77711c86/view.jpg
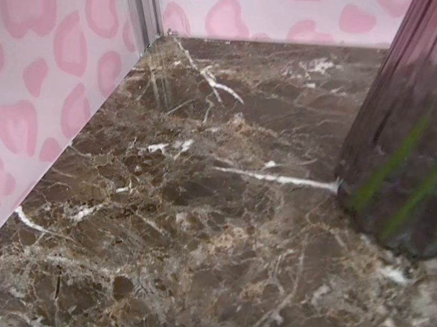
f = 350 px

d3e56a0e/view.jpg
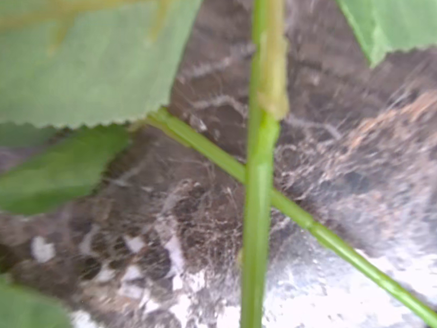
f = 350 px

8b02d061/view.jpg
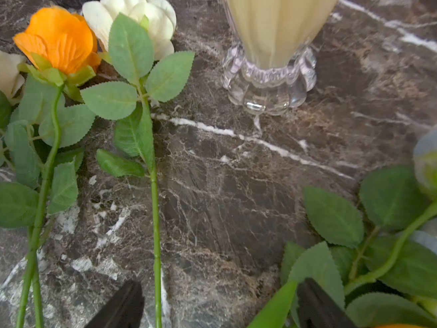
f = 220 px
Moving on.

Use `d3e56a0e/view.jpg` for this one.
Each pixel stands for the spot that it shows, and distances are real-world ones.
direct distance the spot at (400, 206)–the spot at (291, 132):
0.05 m
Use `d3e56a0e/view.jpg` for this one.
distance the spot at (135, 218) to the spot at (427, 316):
0.11 m
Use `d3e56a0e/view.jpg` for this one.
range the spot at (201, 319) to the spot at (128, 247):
0.04 m
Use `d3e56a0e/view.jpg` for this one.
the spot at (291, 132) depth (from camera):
0.12 m
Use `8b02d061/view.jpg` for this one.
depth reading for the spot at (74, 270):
0.19 m
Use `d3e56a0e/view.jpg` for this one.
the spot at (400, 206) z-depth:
0.12 m
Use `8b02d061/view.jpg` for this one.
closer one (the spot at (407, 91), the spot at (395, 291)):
the spot at (395, 291)
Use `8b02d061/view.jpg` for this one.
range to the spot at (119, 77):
0.25 m
